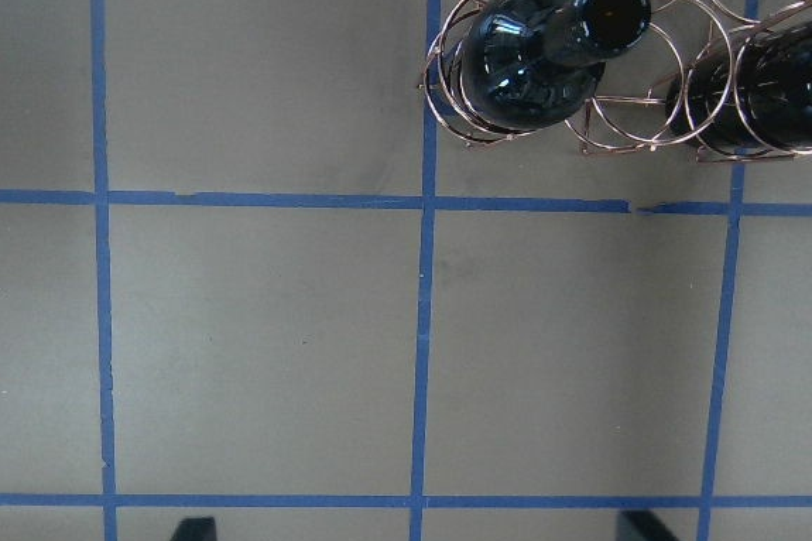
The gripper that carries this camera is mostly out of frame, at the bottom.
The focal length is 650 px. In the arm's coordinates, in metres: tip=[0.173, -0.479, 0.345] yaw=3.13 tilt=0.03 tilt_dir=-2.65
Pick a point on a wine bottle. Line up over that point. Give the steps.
Wine bottle: at (537, 48)
Going straight down, the gripper lands at: (370, 327)
Gap right in the picture: about 0.071 m
Gap up in the picture: about 0.153 m
Picture right, in the arm's axes = (cos(yaw), sin(yaw)) = (cos(3.13), sin(3.13)) = (-1.000, 0.012)
Picture up, in the arm's axes = (-sin(yaw), cos(yaw)) = (-0.012, -1.000)
Move = gap right * picture right + gap up * picture up = 0.071 * (-1.000, 0.012) + 0.153 * (-0.012, -1.000) = (-0.073, -0.152) m
New position = tip + move = (0.173, -0.479) + (-0.073, -0.152) = (0.100, -0.631) m
Length of the move = sqrt((-0.073)^2 + (-0.152)^2) = 0.169 m
Lined up to begin with (within 0.02 m)? 0.169 >= 0.02, so no
